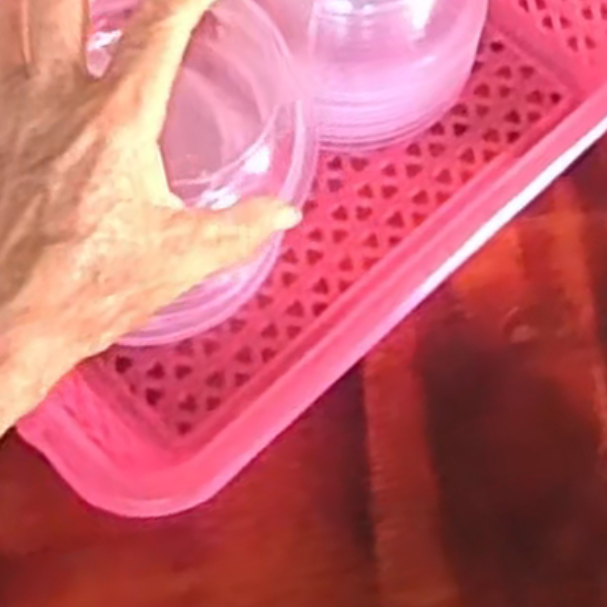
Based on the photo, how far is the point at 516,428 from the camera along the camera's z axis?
0.493m

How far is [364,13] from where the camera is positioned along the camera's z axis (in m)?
0.490

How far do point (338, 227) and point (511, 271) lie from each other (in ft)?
0.250

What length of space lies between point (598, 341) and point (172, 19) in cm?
23.8

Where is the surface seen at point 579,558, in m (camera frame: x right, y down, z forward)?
(0.106, 0.097, 0.477)

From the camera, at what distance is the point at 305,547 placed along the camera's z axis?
47.4 centimetres

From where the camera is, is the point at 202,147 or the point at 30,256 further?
the point at 202,147

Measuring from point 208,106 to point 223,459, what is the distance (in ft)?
0.440

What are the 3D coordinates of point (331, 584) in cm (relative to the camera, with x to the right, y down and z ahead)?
(1.1, 10.4, 46.9)

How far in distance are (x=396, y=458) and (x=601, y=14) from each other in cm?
20.6

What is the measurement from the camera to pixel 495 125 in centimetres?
53.0

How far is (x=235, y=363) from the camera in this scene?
0.496 meters

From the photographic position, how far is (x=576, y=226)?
1.706ft

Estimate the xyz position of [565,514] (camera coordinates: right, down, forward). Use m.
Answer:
(0.102, 0.081, 0.483)

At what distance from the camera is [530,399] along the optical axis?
1.625ft

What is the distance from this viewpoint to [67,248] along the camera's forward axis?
34.3cm

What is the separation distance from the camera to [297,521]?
477mm

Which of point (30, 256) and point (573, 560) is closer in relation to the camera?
point (30, 256)

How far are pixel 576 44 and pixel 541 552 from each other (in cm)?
21.7

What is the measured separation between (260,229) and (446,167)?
15.5 centimetres
